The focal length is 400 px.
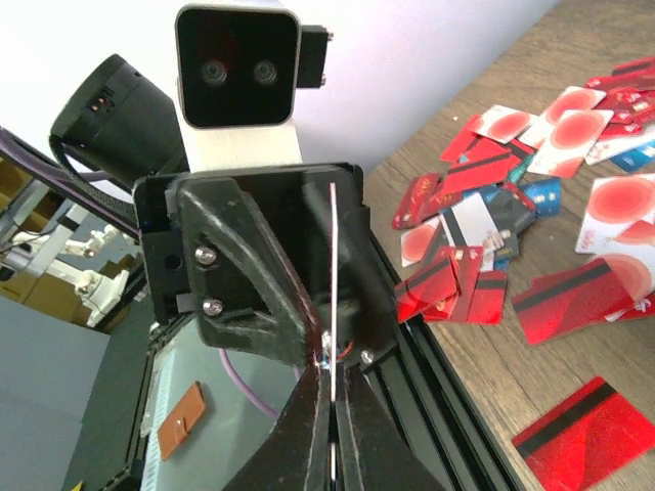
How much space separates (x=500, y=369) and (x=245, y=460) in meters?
0.341

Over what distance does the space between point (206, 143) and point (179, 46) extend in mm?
39

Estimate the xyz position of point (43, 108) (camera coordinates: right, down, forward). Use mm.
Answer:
(-425, -206, 595)

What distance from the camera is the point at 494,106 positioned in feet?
1.854

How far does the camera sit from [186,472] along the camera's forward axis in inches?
22.41

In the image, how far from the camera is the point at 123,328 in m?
3.451

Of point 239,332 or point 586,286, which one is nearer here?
point 239,332

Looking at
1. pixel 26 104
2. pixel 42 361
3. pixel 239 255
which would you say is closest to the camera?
pixel 239 255

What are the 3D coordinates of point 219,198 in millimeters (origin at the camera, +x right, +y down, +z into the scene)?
(-37, -16, 138)

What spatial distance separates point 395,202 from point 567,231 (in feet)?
0.849

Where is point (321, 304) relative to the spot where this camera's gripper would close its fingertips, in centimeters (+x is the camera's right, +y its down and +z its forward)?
(-0.3, -1.0, 6.8)

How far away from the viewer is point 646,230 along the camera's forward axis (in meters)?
0.334

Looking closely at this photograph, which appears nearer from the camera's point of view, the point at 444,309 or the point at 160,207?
the point at 160,207

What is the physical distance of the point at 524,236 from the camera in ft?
1.361

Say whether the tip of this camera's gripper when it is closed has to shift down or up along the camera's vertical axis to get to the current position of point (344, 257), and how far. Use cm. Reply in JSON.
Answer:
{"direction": "up", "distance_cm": 3.1}

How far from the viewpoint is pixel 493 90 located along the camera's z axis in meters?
0.592

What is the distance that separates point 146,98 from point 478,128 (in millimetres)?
472

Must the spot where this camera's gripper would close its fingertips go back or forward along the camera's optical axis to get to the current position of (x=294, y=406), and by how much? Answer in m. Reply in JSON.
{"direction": "back", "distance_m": 0.024}

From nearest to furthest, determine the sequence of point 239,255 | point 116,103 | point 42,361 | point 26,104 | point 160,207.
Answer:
point 239,255
point 160,207
point 116,103
point 26,104
point 42,361

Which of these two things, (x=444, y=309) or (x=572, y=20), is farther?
(x=572, y=20)

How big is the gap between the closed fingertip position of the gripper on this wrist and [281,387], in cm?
47.1

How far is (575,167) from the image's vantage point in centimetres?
41.7

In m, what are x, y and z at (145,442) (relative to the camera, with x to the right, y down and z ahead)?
(-0.317, 0.348, 0.698)

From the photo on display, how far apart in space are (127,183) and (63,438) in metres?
3.532

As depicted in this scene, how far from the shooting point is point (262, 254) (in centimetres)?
12.0

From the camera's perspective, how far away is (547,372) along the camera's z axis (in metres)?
0.327

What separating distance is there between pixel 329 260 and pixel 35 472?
350.5cm
